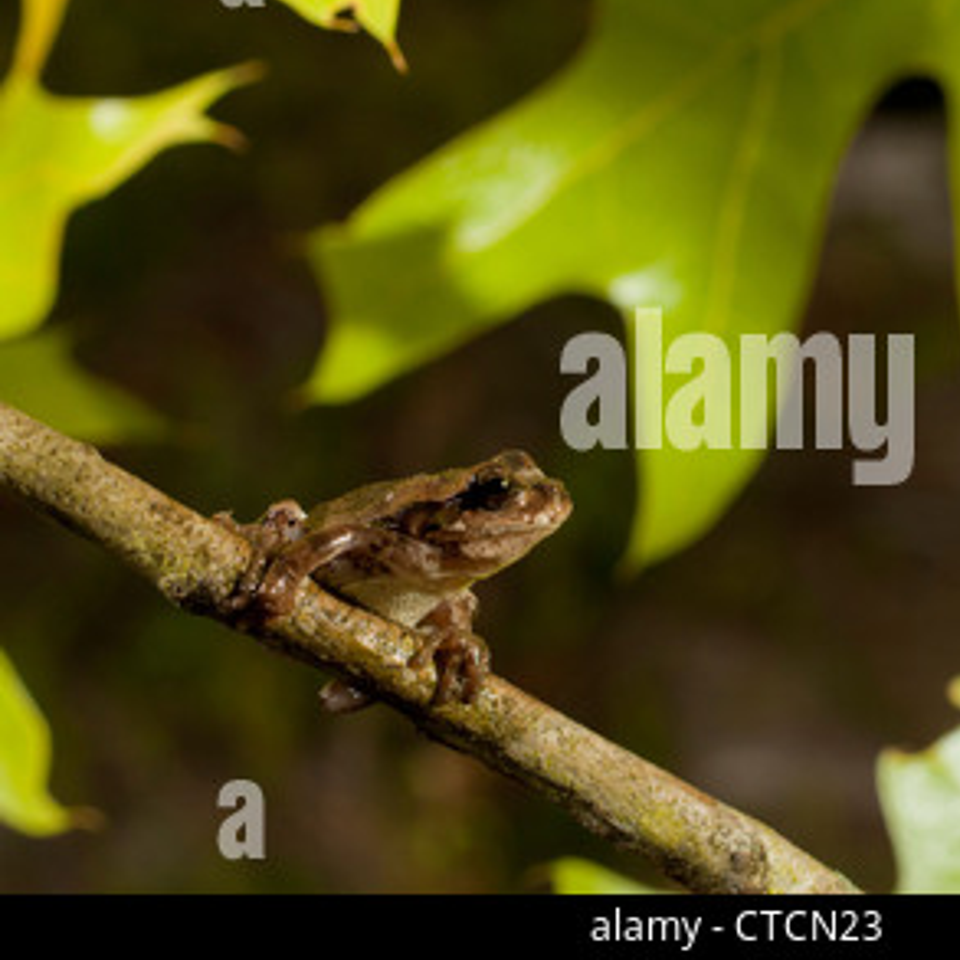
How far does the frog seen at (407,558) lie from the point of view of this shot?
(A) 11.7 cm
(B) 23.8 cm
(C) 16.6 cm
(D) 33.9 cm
(B)
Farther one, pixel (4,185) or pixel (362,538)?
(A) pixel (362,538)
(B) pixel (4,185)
(B)
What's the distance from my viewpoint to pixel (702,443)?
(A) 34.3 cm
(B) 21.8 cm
(A)
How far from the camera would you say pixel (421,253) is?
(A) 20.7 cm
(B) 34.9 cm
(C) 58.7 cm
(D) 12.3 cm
(B)
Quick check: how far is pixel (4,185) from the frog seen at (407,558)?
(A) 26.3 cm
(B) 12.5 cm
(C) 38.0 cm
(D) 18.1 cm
(B)
